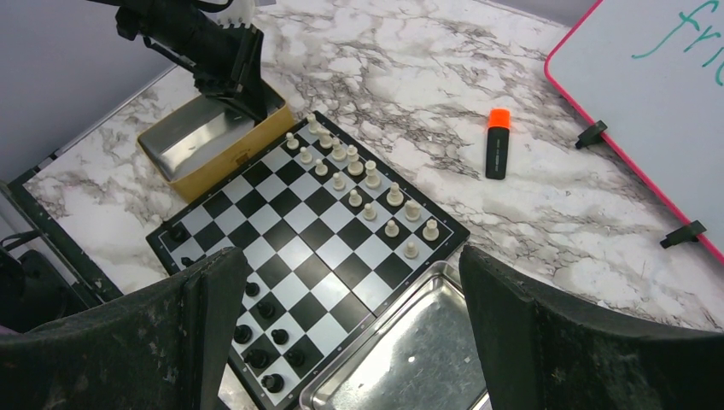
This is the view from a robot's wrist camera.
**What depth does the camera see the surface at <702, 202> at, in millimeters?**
About 376 mm.

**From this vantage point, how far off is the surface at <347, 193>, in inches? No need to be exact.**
About 18 in.

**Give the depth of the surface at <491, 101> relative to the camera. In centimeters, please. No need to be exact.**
About 53 cm.

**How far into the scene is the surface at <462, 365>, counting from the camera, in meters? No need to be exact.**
About 0.36 m.

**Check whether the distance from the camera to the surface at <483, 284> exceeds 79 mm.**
Yes.

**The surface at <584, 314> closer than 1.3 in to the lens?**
No.

